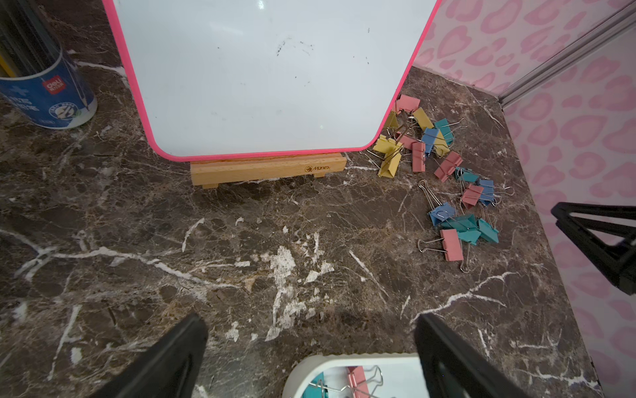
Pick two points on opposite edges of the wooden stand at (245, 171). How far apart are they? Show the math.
True span: about 18.5 cm
Edges: (191, 175), (345, 165)
Span in pixels = sqrt((345 - 191)^2 + (175 - 165)^2) = 154 px
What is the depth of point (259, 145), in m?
0.26
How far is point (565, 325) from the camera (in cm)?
44.5
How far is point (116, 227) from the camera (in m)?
0.24
